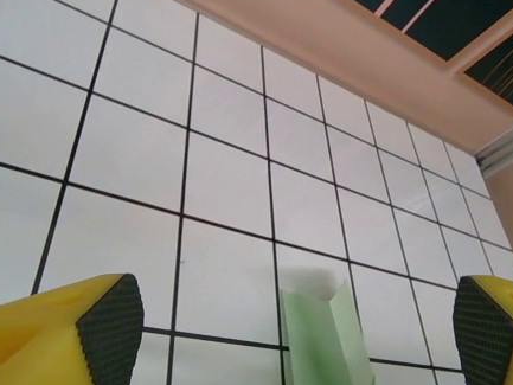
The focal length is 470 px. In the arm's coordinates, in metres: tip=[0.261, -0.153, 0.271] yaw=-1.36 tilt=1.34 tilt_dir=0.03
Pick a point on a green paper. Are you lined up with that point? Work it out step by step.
Green paper: pixel (332, 371)
Spot straight below the gripper: below the image
Error right in the image ≈ 0.244 m
Error up in the image ≈ 0.107 m
Image right, in the arm's axes = (cos(yaw), sin(yaw)) = (cos(-1.36), sin(-1.36)) = (0.209, -0.978)
Image up, in the arm's axes = (-sin(yaw), cos(yaw)) = (0.978, 0.209)
Move = error right × image right + error up × image up = 0.244 × (0.209, -0.978) + 0.107 × (0.978, 0.209) = (0.156, -0.216) m
Target = tip + move = (0.261, -0.153) + (0.156, -0.216) = (0.417, -0.369) m
Distance to move = √(0.156² + (-0.216)²) = 0.266 m
Lined up (within 0.02 m)? 0.266 ≥ 0.02, so no
